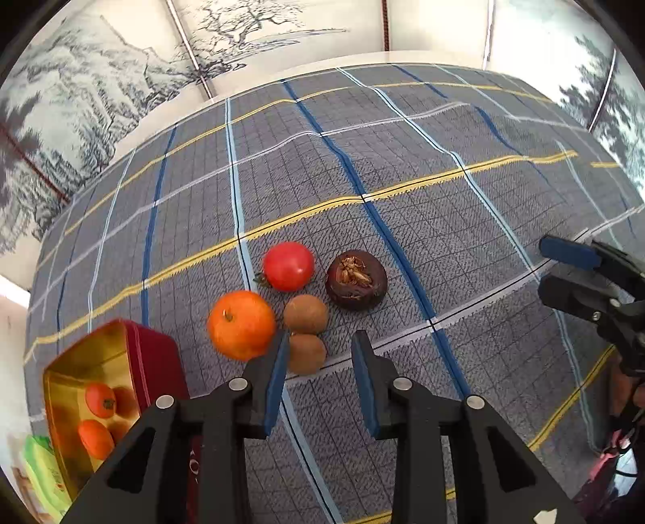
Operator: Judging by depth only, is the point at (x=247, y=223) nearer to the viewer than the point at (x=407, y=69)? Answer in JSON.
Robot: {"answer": true}
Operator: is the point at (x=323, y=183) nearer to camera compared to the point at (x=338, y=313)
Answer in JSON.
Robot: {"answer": false}
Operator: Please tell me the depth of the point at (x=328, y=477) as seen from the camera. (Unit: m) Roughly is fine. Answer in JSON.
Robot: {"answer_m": 0.11}
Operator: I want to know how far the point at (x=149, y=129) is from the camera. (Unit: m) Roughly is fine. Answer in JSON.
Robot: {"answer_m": 0.42}
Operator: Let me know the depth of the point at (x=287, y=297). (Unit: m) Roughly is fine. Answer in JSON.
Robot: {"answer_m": 0.16}
